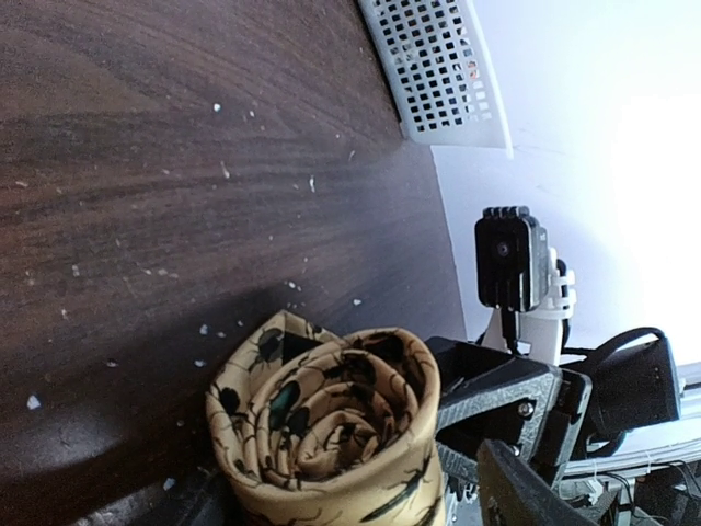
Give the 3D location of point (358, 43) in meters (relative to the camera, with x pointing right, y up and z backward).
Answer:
(-0.002, 0.209, -0.289)

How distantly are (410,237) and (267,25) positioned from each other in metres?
0.216

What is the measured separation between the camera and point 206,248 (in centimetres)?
10.7

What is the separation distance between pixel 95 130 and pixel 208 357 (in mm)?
71

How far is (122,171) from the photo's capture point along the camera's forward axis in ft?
0.263

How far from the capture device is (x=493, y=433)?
15.6 cm

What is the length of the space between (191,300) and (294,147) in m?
0.096

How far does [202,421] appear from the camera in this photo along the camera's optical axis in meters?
0.093

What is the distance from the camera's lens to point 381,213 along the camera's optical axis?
26.6cm

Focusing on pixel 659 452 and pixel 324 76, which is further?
pixel 659 452

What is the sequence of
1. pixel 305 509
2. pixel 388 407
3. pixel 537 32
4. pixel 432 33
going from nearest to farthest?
pixel 305 509, pixel 388 407, pixel 432 33, pixel 537 32

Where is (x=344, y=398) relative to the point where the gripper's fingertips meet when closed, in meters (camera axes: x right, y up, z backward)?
(-0.006, 0.017, -0.008)

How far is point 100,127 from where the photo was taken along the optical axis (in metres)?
0.074

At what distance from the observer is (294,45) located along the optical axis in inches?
6.98

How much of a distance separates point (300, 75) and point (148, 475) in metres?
0.192

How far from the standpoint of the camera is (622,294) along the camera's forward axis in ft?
1.723

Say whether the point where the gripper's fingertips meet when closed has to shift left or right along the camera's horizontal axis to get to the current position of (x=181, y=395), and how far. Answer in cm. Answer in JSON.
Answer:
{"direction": "left", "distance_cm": 5.0}

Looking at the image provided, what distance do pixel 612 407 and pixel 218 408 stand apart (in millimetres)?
222

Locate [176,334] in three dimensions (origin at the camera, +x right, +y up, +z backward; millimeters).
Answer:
(-51, -17, -92)

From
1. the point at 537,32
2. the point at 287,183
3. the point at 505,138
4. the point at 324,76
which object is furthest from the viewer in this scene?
the point at 537,32

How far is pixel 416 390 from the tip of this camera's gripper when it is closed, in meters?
0.025

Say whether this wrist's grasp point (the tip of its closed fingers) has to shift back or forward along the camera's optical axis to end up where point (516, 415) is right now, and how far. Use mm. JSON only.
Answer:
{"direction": "forward", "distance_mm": 56}

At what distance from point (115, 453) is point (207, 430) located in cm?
3.1

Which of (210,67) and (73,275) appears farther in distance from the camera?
(210,67)

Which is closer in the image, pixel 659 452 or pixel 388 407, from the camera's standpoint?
pixel 388 407

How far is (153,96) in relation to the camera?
0.091 m

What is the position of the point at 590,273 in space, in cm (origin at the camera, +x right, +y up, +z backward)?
(38.4, 0.1, -53.5)
